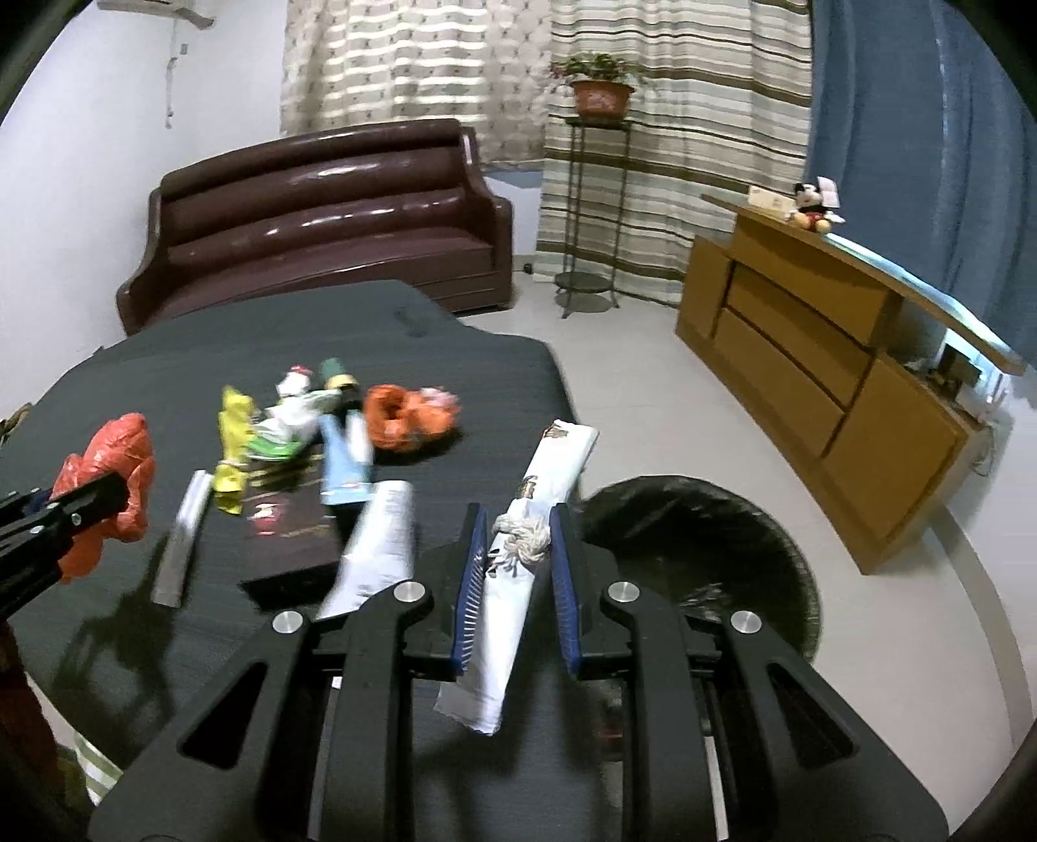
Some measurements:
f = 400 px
the orange bag at (x=406, y=414) end-to-end length: 5.3 centimeters
far object the wooden cabinet at (x=830, y=369) vs the dark booklet at (x=292, y=525): the wooden cabinet
the blue tube at (x=344, y=466) depth value: 19.0 centimeters
farther from viewpoint the yellow wrapper at (x=234, y=440) vs the black-lined trash bin at (x=700, y=538): the black-lined trash bin
the orange bag at (x=406, y=414) vs the white packet at (x=383, y=538) nearer: the white packet
viewer distance to the plant stand at (x=584, y=283): 175.5 centimeters
the brown sofa at (x=325, y=214) camera range: 156.7 centimeters
